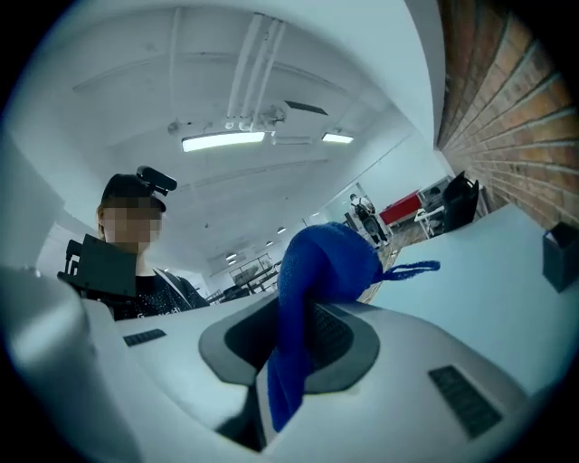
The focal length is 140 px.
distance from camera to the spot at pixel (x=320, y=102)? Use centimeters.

203.1 cm

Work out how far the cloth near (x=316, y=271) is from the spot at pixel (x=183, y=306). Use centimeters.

41.5 cm

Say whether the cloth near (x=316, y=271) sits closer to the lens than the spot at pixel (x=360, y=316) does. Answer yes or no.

no

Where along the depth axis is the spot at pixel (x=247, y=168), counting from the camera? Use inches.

128.2 in

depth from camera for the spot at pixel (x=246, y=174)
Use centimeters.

339.3 cm

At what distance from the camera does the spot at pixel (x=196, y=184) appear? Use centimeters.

268.6 cm

